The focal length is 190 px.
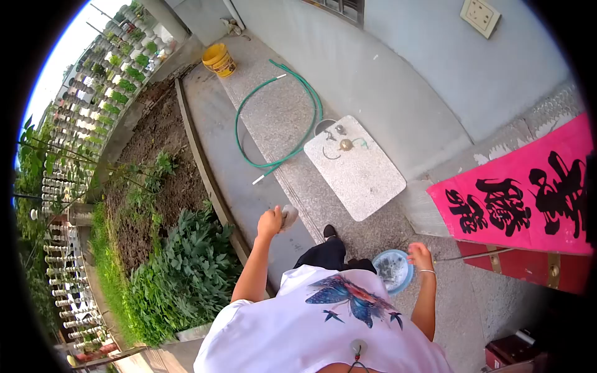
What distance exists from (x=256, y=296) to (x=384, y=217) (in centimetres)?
122.1

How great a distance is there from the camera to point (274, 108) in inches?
64.48

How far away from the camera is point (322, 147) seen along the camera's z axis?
1183 mm

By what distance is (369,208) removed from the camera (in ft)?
3.594

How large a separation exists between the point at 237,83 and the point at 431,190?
206.9 cm

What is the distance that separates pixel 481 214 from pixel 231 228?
172.5 centimetres

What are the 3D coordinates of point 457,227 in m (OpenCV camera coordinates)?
(0.723, 0.141, 0.699)

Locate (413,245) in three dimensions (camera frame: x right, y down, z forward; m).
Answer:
(0.342, 0.153, 0.534)

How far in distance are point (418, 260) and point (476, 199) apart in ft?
1.104

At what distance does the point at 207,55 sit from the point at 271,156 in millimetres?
1496

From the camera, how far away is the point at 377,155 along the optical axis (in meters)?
1.104

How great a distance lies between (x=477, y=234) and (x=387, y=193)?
610 millimetres

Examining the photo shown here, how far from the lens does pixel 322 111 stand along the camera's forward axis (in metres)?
1.557

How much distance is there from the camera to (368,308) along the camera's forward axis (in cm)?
26.7

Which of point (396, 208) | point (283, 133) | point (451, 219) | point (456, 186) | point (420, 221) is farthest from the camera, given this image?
point (283, 133)

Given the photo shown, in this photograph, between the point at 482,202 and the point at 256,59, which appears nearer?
the point at 482,202

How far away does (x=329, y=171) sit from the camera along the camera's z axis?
1176mm

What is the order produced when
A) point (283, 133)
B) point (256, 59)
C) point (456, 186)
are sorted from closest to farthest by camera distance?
1. point (456, 186)
2. point (283, 133)
3. point (256, 59)

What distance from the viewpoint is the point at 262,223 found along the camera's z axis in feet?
1.764

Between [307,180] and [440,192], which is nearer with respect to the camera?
[440,192]

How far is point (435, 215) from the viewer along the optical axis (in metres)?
0.891

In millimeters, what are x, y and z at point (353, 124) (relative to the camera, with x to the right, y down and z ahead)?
(301, -473, 1146)
